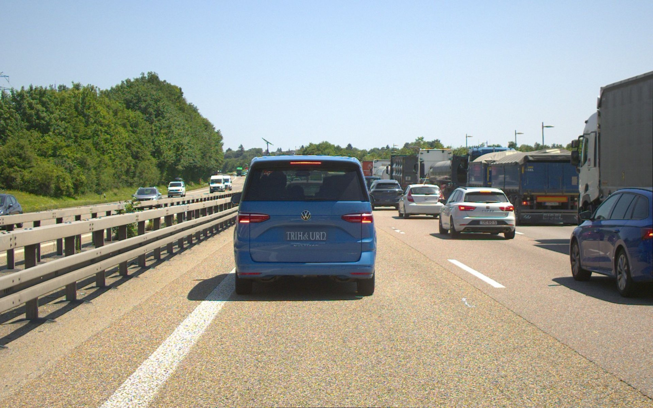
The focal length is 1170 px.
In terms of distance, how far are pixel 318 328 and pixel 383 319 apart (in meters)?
1.09

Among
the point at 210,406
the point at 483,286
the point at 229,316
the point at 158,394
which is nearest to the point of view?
the point at 210,406

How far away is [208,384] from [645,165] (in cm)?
1927

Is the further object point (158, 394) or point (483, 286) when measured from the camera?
point (483, 286)

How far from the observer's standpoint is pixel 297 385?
890 cm

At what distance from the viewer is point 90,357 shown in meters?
10.3

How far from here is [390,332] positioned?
12.2 meters

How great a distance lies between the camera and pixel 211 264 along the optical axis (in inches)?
877

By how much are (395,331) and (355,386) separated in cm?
331

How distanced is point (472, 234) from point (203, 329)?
20.2 m

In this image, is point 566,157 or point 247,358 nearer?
point 247,358

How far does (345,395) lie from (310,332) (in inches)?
143

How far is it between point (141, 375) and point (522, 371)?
10.2ft

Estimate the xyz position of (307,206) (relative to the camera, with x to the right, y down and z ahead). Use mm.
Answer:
(-212, 82, 14639)

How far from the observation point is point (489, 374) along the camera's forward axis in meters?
9.46

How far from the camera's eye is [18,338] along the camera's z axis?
38.2 ft

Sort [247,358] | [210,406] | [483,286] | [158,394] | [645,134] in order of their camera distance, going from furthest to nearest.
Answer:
[645,134], [483,286], [247,358], [158,394], [210,406]

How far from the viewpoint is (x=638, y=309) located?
47.2 ft

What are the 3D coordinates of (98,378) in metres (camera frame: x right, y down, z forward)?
(-1.79, 1.40, 9.21)

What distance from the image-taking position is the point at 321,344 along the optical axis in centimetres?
1112

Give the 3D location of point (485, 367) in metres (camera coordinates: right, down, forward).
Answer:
(1.36, 1.40, 9.84)

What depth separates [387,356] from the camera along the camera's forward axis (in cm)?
1046
